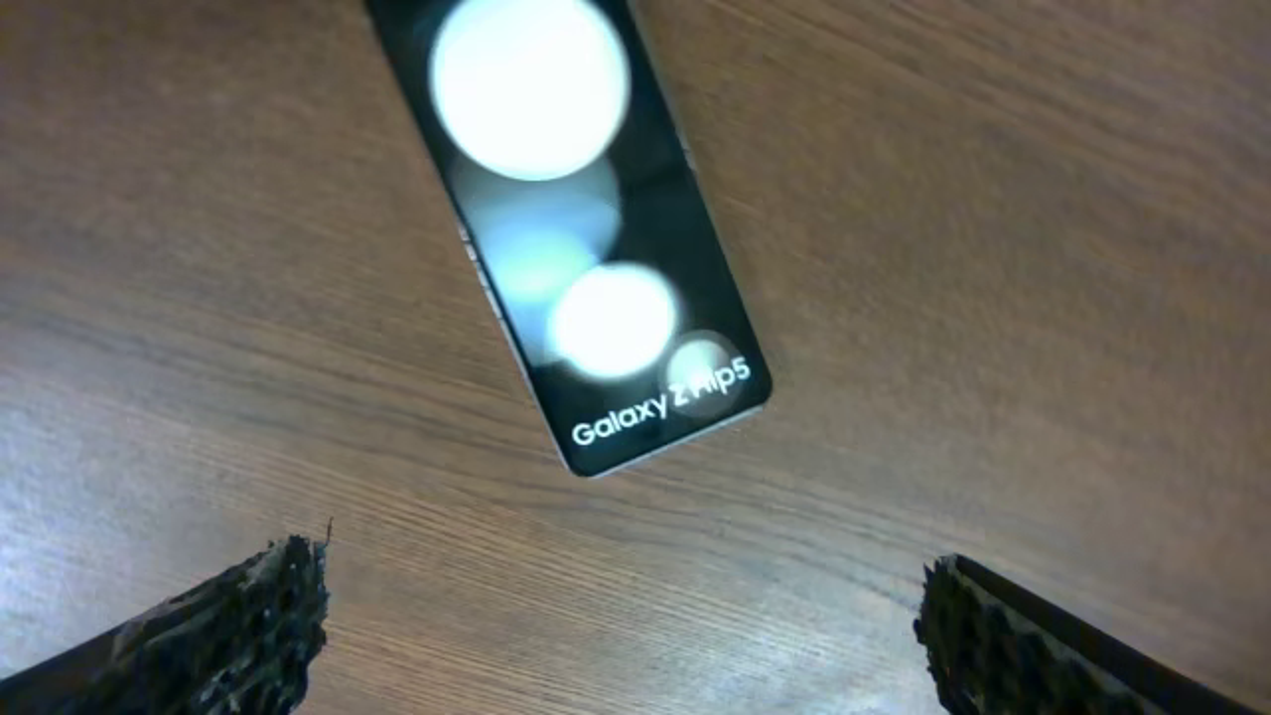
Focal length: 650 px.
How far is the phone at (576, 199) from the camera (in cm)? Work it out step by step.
Actual size ≈ 7.1 cm
Edge pixels: (467, 244), (687, 154)
Apparent size = √((687 − 467)² + (244 − 154)²) = 238 px
Depth = focal length × actual size / apparent size = 650 × 7.1 / 238 = 19.4 cm
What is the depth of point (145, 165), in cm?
18.7
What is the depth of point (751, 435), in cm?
21.5
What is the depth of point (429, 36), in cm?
18.3
